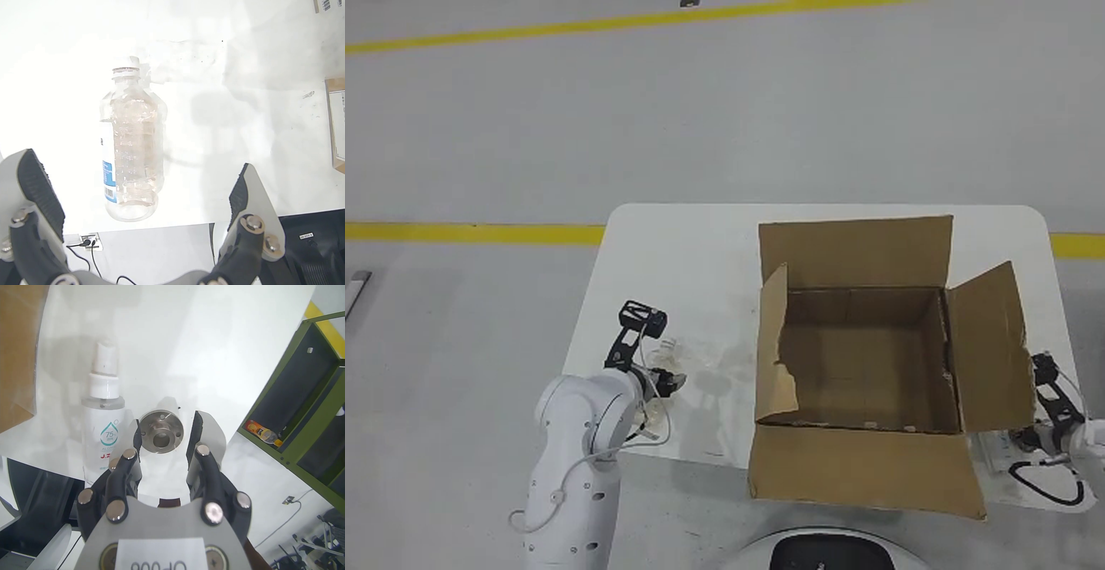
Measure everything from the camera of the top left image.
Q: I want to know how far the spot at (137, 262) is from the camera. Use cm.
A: 99.0 centimetres.
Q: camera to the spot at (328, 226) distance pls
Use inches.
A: 26.4 inches.
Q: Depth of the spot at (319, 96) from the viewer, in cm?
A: 24.9 centimetres.
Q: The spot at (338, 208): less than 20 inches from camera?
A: Yes.
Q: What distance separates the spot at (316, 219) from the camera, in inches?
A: 26.8 inches.
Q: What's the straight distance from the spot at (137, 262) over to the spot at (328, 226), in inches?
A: 32.5 inches.
